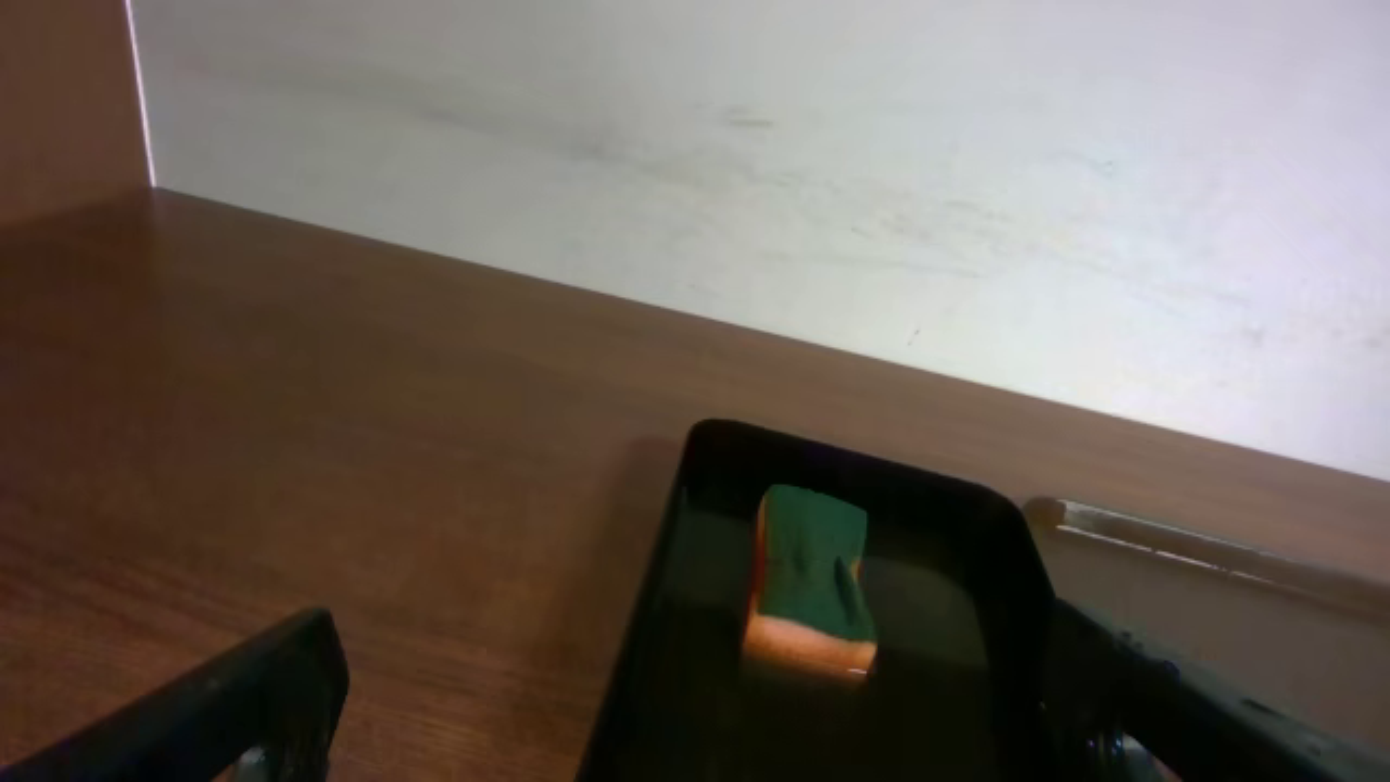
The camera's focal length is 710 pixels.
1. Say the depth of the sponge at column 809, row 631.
I'd say 11.7 inches.
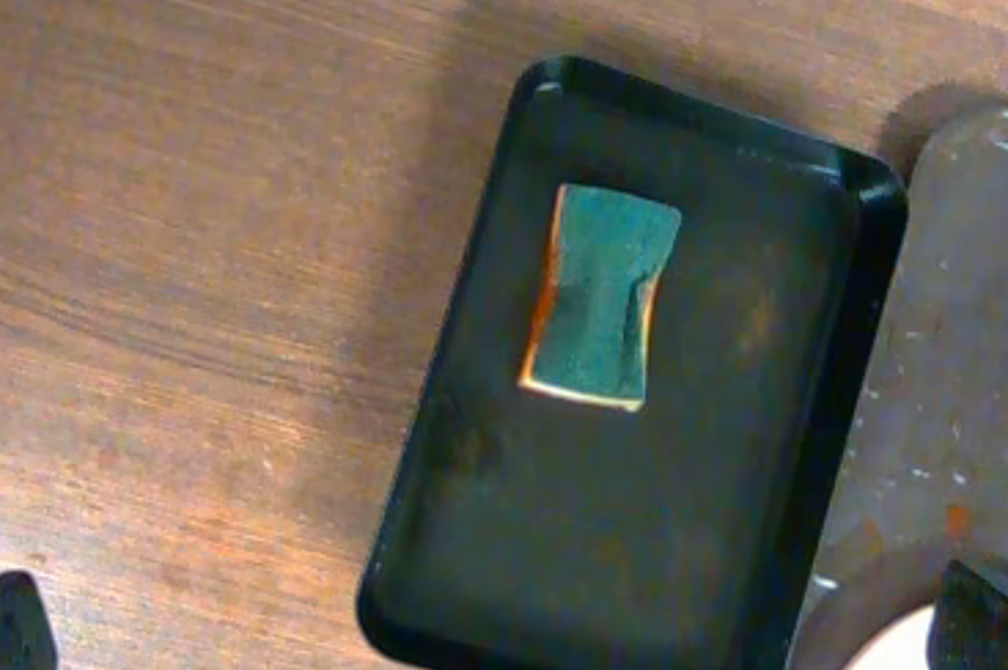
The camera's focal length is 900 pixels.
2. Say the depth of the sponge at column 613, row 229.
I'd say 15.9 inches.
